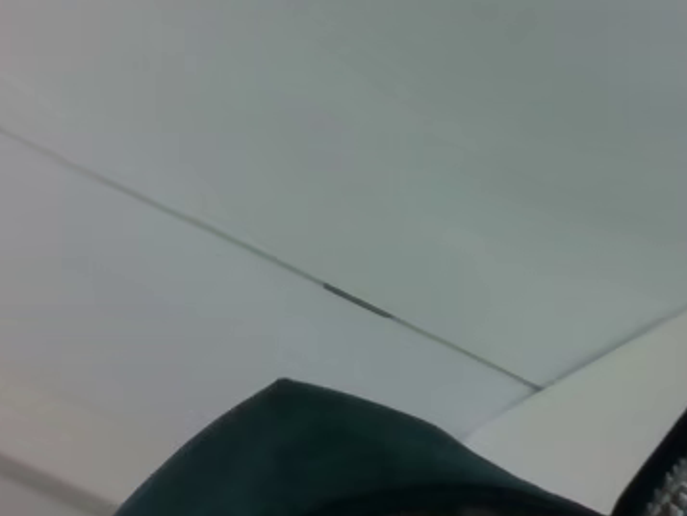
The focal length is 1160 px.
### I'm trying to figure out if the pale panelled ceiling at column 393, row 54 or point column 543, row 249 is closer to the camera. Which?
pale panelled ceiling at column 393, row 54

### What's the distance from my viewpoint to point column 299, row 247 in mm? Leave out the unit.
583

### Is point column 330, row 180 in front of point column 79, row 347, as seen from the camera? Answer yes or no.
yes

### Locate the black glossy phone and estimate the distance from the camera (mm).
not in this picture

